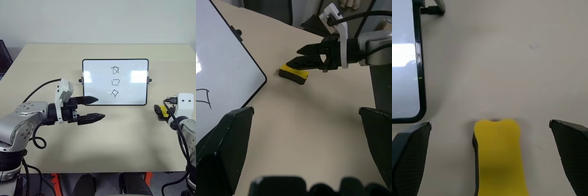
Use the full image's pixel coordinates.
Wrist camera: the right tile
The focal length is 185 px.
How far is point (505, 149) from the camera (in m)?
0.147
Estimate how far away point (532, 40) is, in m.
0.180
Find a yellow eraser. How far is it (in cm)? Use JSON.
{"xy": [500, 168], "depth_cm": 14.1}
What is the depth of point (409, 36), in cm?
15.3
